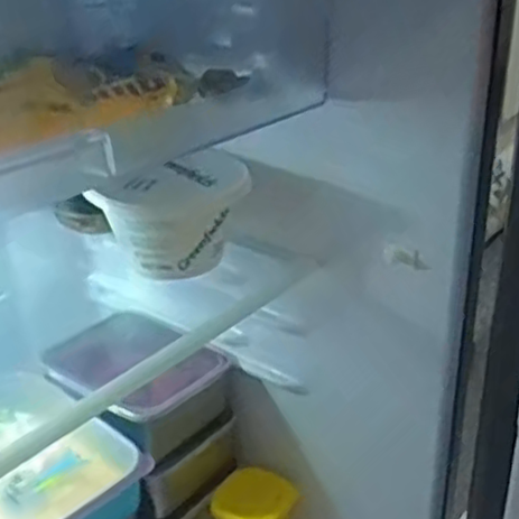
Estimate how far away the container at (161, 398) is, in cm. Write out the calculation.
Edge pixels: (81, 331), (205, 427)
Real size ≈ 13.1 cm
Size in pixels = sqrt((205 - 81)^2 + (427 - 331)^2) = 157 px
Focal length ≈ 760 px
Distance = focal length * real size / size in pixels = 760 * 13.1 / 157 = 63.4 cm
